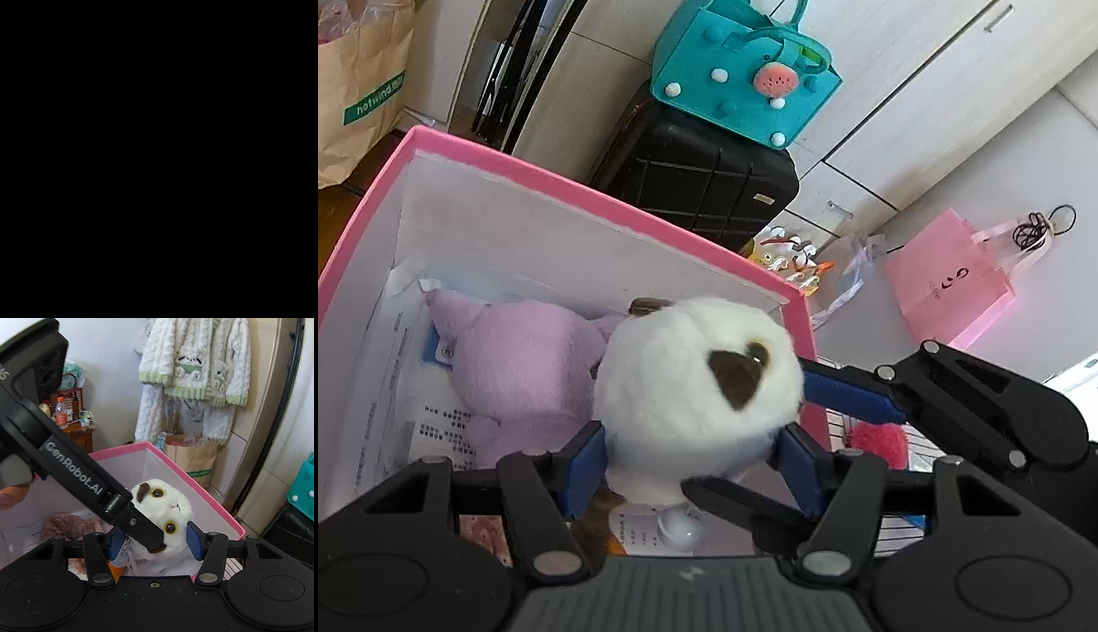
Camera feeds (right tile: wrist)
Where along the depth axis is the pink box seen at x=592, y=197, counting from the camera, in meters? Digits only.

0.181

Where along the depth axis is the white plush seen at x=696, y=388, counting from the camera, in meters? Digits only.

0.139

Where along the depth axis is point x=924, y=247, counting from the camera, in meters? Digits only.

1.055

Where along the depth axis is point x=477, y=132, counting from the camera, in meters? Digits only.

1.098

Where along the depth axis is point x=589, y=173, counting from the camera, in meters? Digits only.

1.025

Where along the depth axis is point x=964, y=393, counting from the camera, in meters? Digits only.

0.158

